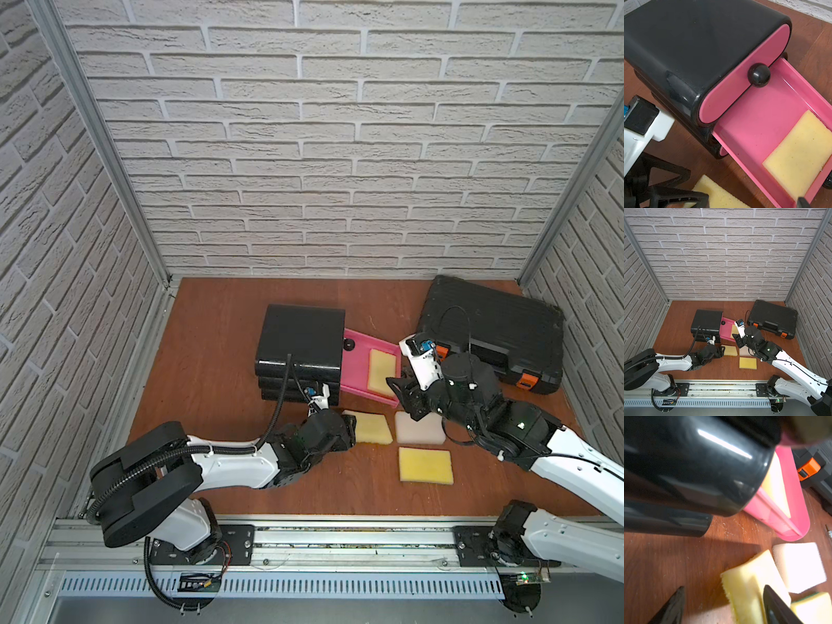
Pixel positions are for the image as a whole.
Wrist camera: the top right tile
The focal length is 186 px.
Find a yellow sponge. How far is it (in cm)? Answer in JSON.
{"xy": [803, 150], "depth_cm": 28.8}
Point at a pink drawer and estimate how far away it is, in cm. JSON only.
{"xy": [762, 118], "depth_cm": 31.2}
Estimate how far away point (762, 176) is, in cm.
27.4
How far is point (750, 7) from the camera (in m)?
0.287
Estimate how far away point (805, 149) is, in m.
0.289
